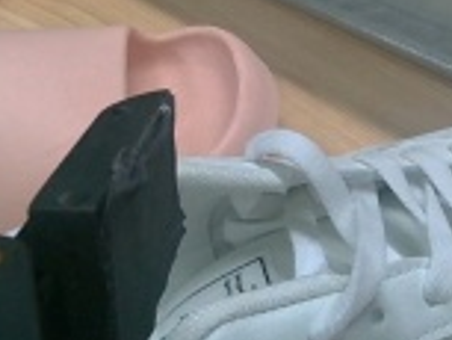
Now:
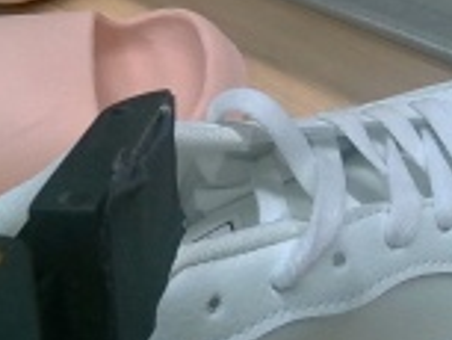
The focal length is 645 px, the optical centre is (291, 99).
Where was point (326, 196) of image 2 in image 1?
[366, 248]
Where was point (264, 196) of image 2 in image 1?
[299, 240]
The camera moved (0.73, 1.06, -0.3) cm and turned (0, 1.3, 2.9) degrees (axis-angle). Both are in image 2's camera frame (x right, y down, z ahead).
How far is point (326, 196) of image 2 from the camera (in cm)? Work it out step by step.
In image 1: (366, 248)
Lens distortion: small
With the camera's turn undone = (366, 248) rotated by (0, -1.3, -2.9) degrees = (359, 244)
Shift in y = 244 - 196 = 48 px
Pixels from centre = 244 - 99 = 145 px
Depth = (focal length * move down - pixels from centre * move ahead) / shift = (645 * 1.06 - 145 * (-0.3)) / 48 = (683.7 - (-43.5)) / 48 = 727.2 / 48 = 15.2 cm
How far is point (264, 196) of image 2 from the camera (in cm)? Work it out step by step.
In image 1: (299, 240)
Lens distortion: small
With the camera's turn undone = (299, 240) rotated by (0, -1.3, -2.9) degrees = (291, 240)
Shift in y = 240 - 196 = 44 px
Pixels from centre = 240 - 99 = 141 px
Depth = (focal length * move down - pixels from centre * move ahead) / shift = (645 * 1.06 - 141 * (-0.3)) / 44 = (683.7 - (-42.3)) / 44 = 726 / 44 = 16.5 cm
